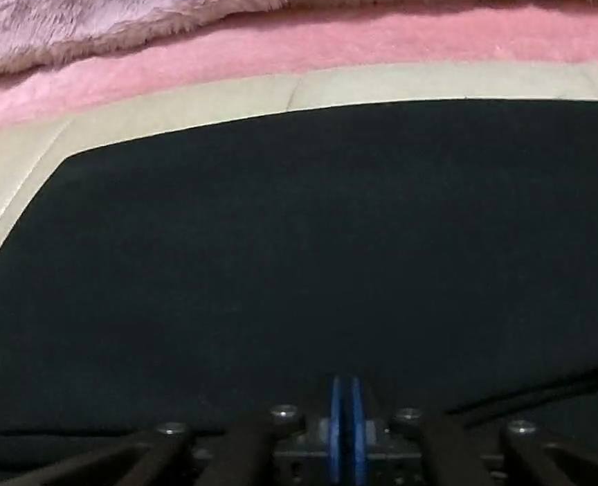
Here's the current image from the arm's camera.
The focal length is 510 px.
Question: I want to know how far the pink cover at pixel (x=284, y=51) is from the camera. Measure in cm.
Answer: 39.1 centimetres.

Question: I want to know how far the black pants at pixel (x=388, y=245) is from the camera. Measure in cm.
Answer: 18.1 centimetres.

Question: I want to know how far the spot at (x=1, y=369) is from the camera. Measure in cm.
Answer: 17.4 centimetres.

